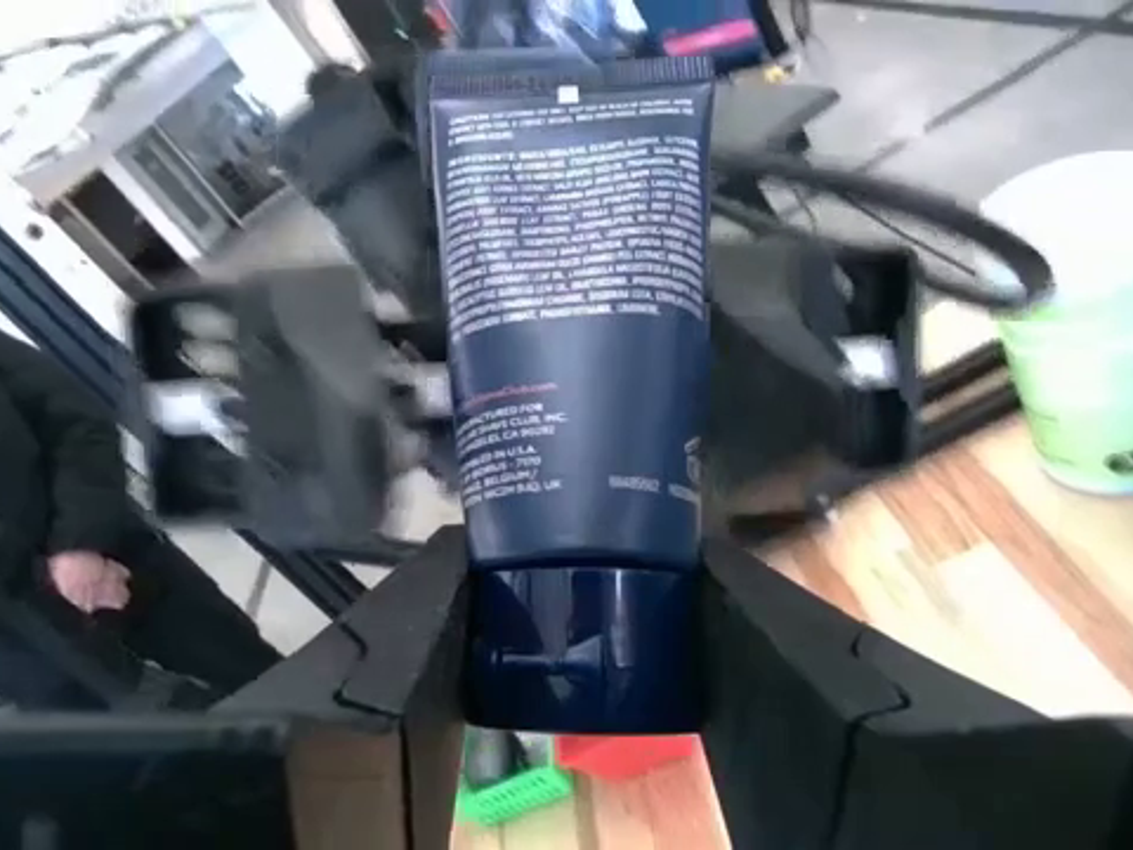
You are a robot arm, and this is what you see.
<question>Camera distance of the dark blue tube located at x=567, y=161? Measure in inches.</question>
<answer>The depth is 4.0 inches.</answer>
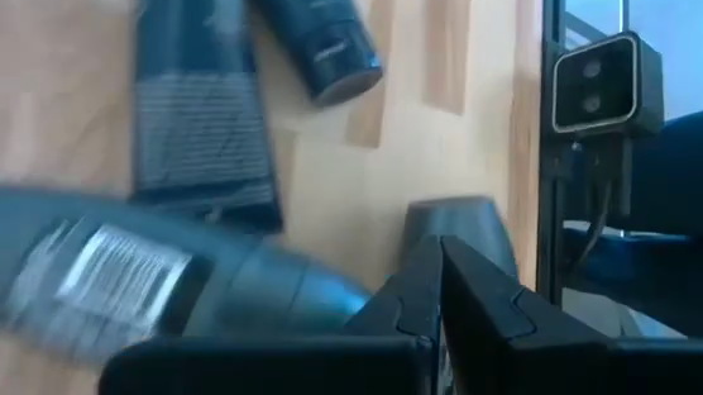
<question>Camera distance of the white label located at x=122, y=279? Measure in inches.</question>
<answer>The depth is 3.8 inches.</answer>
